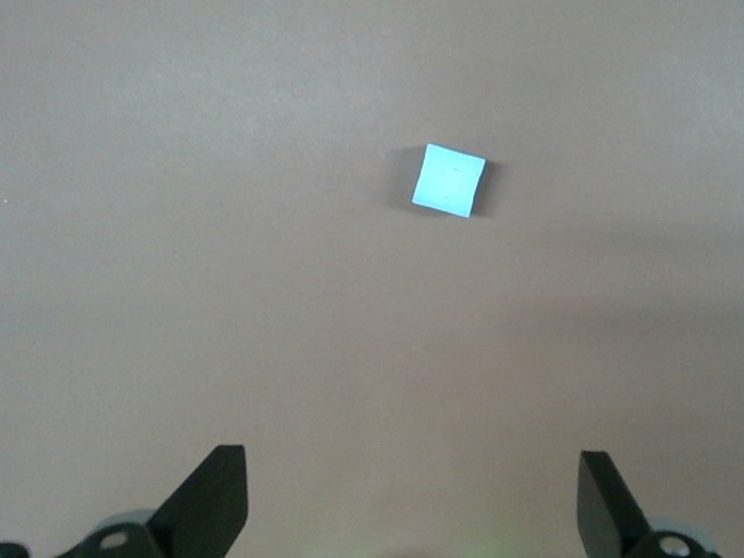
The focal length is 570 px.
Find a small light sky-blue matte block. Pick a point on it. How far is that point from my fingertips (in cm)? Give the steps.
Where the fingertips would meet: pixel (413, 483), depth ~ 16.4 cm
Small light sky-blue matte block: pixel (449, 179), depth ~ 56.1 cm
Forward = object depth - fingertip depth = 56.1 - 16.4 = 39.7 cm
Right of the fingertips ~ 1.1 cm
Down from the fingertips ~ -15.2 cm
Straight-line distance = sqrt(forward**2 + right**2 + down**2) = sqrt(39.7**2 + 1.1**2 + (-15.2)**2) = 42.5 cm
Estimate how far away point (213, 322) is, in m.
0.657
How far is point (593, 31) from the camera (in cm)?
59.0
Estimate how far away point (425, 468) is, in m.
0.686
